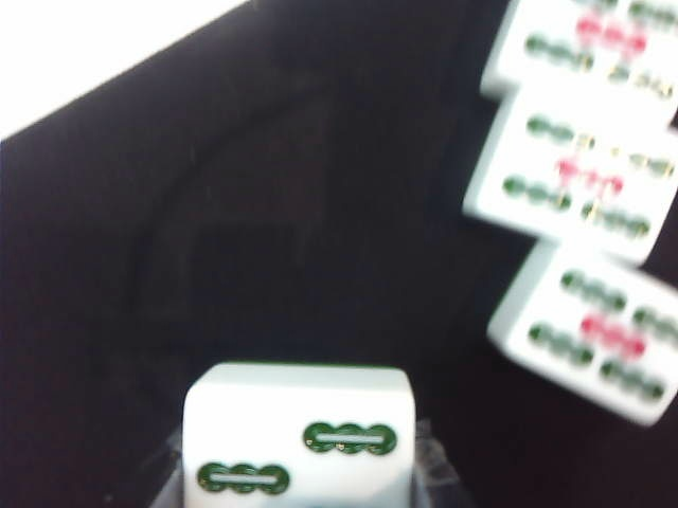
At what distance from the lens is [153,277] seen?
14.2 cm

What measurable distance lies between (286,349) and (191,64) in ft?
0.28

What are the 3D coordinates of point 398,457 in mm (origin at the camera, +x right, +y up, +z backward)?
(10, -38, -91)

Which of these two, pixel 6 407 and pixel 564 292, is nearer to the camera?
pixel 564 292

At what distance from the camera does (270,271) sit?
141mm

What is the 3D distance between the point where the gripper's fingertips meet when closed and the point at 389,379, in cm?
2.2

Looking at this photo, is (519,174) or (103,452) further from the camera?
(103,452)

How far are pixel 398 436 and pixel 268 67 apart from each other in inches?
4.04

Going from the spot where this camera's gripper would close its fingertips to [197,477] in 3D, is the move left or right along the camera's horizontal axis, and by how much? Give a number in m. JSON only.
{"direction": "left", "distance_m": 0.018}

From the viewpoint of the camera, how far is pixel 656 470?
14.3 centimetres

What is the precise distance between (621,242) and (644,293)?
0.01m

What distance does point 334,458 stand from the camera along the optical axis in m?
0.09

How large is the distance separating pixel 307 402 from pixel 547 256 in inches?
2.78

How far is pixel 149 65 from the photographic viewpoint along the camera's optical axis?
136 millimetres

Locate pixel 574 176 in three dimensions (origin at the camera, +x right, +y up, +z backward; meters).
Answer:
(0.053, 0.019, -0.114)

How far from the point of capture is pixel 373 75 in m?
0.13

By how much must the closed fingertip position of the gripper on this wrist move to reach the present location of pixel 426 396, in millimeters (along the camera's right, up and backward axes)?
(32, -4, -48)

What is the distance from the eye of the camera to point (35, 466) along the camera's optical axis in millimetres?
150

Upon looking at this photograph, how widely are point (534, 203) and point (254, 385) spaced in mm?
76

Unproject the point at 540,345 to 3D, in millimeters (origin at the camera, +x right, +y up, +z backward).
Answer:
(47, -22, -118)

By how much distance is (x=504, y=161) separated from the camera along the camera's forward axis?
11.5cm

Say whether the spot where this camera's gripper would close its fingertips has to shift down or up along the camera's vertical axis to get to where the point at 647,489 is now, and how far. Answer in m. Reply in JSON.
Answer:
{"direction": "down", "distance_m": 0.032}

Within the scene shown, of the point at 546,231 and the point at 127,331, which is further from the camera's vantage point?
the point at 127,331

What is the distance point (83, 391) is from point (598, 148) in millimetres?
157

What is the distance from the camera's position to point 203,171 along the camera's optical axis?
0.14 meters
